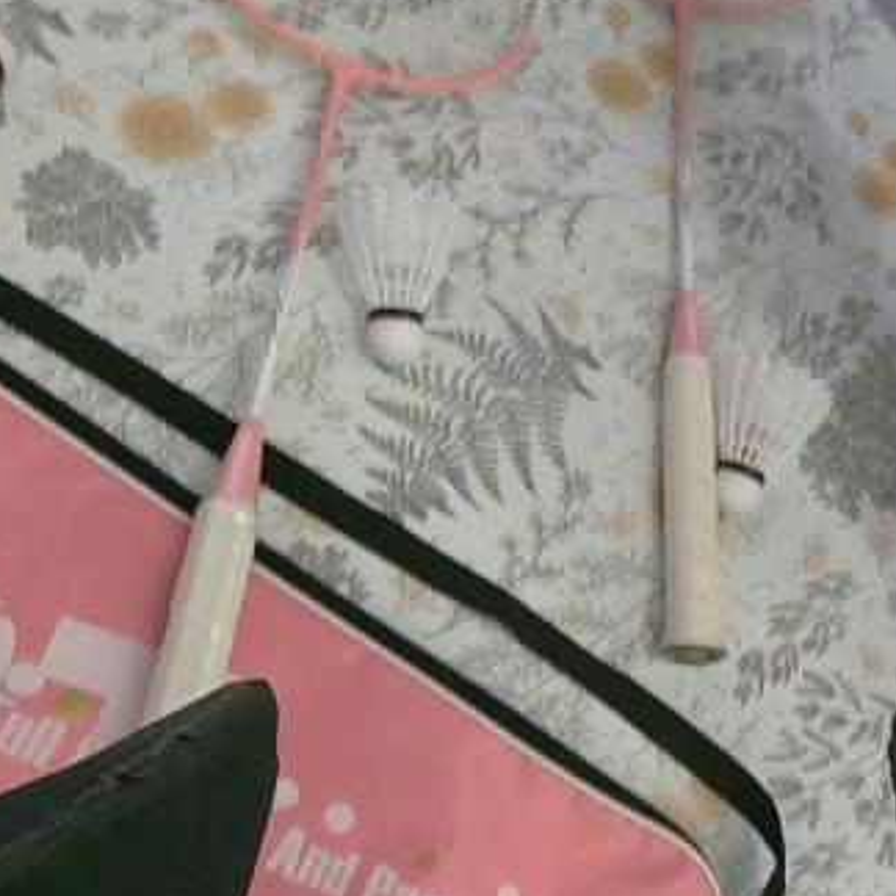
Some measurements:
Along the tool axis, the cover at pixel 6,750 sits beyond the tool tip by 0.12 m.
The side-to-side move that centers the gripper on the cover at pixel 6,750 is 0.21 m to the left.
